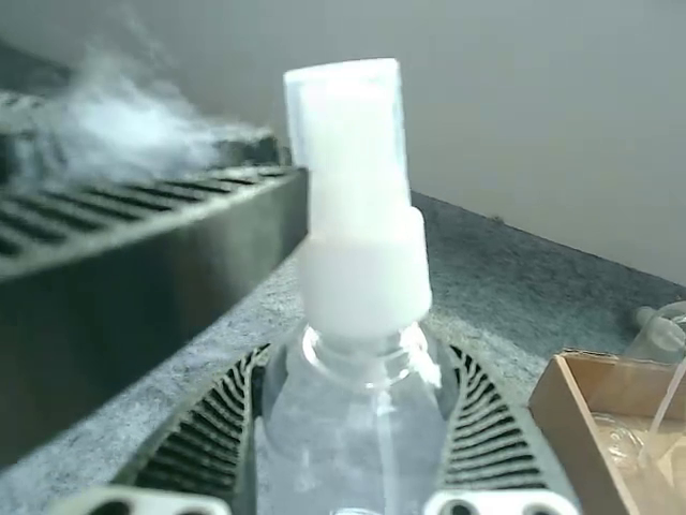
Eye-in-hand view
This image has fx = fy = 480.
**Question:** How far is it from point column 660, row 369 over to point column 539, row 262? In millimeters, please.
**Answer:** approx. 167 millimeters

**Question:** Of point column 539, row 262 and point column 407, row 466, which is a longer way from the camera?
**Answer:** point column 539, row 262

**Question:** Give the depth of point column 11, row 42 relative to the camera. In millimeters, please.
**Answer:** approx. 582 millimeters

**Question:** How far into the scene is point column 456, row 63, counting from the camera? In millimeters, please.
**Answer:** approx. 417 millimeters

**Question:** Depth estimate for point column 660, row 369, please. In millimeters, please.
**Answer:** approx. 265 millimeters

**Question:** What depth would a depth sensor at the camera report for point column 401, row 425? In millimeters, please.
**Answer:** approx. 87 millimeters

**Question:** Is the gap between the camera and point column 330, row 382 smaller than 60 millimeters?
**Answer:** no

